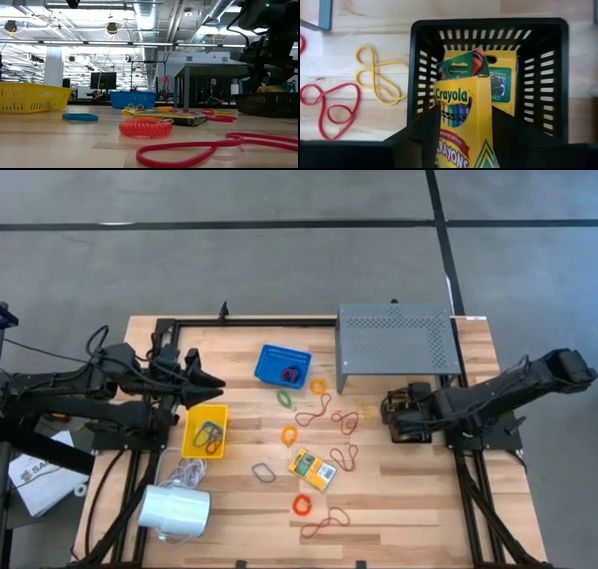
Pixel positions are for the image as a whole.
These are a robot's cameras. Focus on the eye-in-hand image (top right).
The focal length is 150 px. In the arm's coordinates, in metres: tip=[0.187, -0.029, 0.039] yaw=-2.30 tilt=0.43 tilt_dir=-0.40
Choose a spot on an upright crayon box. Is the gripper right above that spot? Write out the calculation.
Upright crayon box: at (462, 122)
Spot straight below the gripper: (463, 109)
Offset right in the image ≈ 0.000 m
Offset up in the image ≈ -0.008 m
Image right, in the arm's axes = (cos(yaw), sin(yaw)) = (cos(-2.30), sin(-2.30)) = (-0.666, -0.746)
Image up, in the arm's axes = (-sin(yaw), cos(yaw)) = (0.746, -0.666)
Move = offset right × image right + offset up × image up = 0.000 × (-0.666, -0.746) + (-0.008) × (0.746, -0.666) = (-0.006, 0.005) m
Target = tip + move = (0.187, -0.029) + (-0.006, 0.005) = (0.181, -0.024) m
Distance to move = √((-0.006)² + 0.005²) = 0.008 m
Lined up (within 0.02 m)? 0.008 < 0.02, so yes
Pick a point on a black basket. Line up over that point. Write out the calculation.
Black basket: at (418, 79)
Spot straight below the gripper: (463, 109)
Offset right in the image ≈ -0.036 m
Offset up in the image ≈ 0.023 m
Image right, in the arm's axes = (cos(yaw), sin(yaw)) = (cos(-2.30), sin(-2.30)) = (-0.666, -0.746)
Image up, in the arm's axes = (-sin(yaw), cos(yaw)) = (0.746, -0.666)
Move = offset right × image right + offset up × image up = -0.036 × (-0.666, -0.746) + 0.023 × (0.746, -0.666) = (0.041, 0.012) m
Target = tip + move = (0.187, -0.029) + (0.041, 0.012) = (0.228, -0.017) m
Distance to move = √(0.041² + 0.012²) = 0.043 m
Lined up before moving (within 0.02 m)? 0.043 ≥ 0.02, so no
